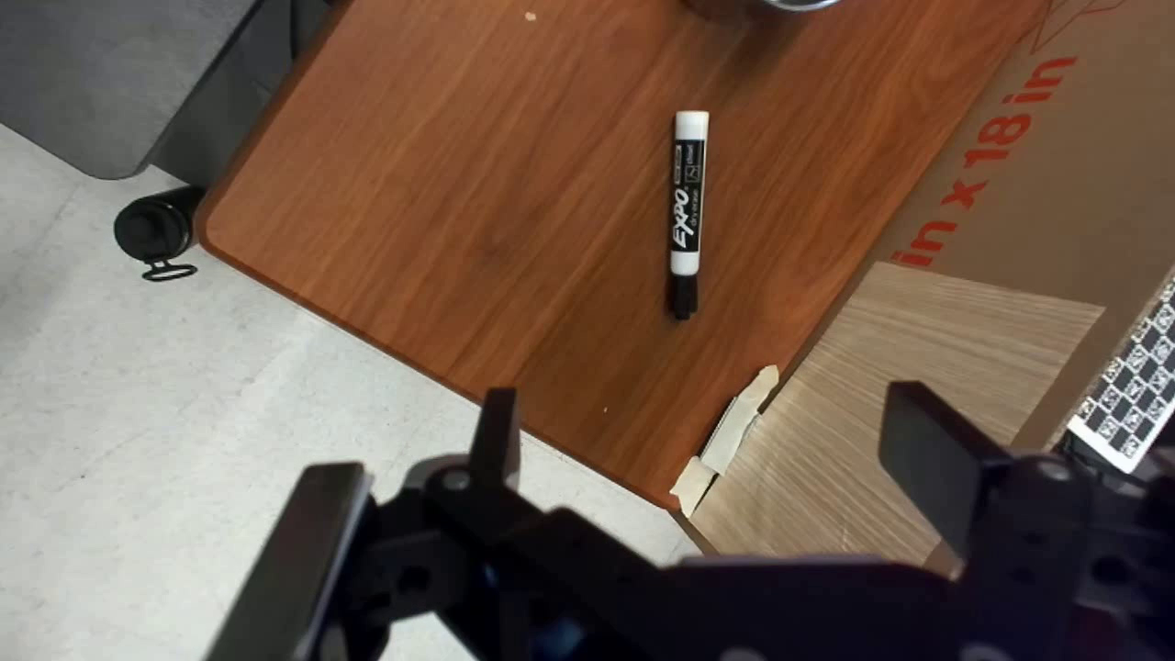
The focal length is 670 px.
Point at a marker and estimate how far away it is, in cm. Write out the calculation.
Pixel: (691, 125)
Endpoints: (681, 319), (692, 111)
Size in pixels = sqrt((692 - 681)^2 + (319 - 111)^2) = 208 px
Physical size: about 11.9 cm
Depth = focal length * physical size / size in pixels = 670 * 11.9 / 208 = 38.3 cm
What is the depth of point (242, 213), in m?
0.330
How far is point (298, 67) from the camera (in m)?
0.328
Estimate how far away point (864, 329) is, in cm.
42.7
